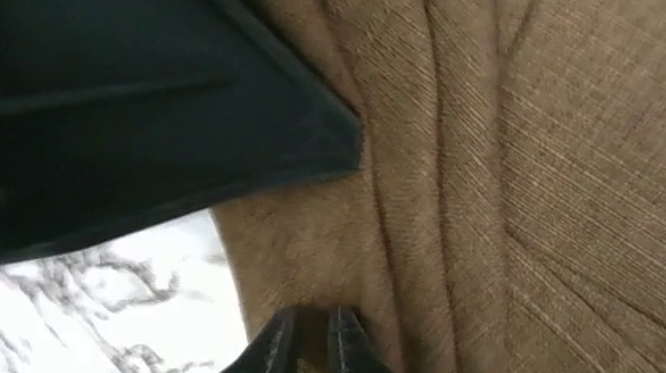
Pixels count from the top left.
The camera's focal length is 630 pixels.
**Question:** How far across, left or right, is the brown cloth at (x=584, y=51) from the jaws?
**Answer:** Right 0.058 m

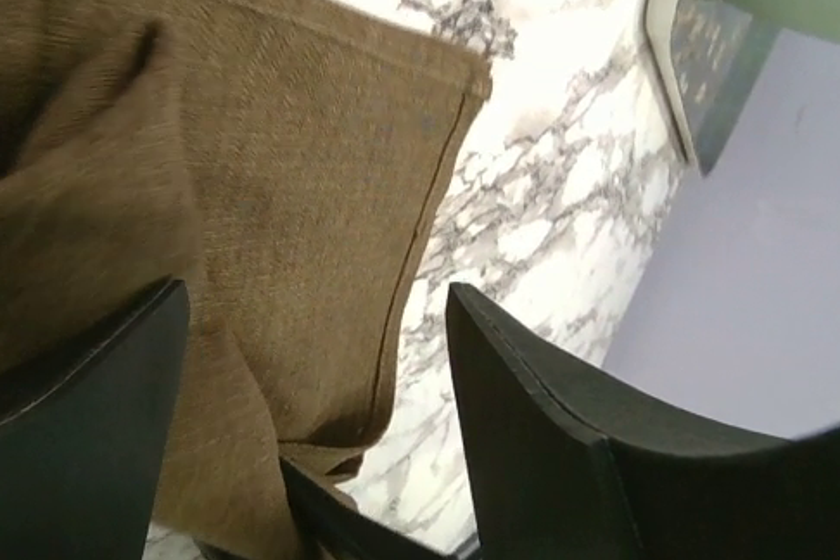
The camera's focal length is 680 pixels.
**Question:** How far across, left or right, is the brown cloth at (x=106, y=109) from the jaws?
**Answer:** Left 0.038 m

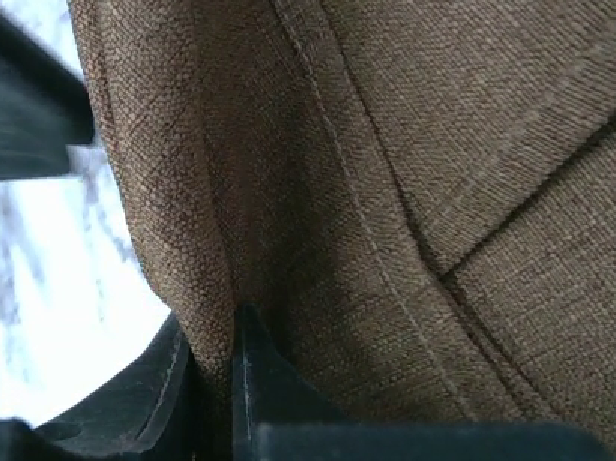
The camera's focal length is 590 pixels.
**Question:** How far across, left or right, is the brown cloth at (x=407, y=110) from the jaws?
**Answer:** Right 0.039 m

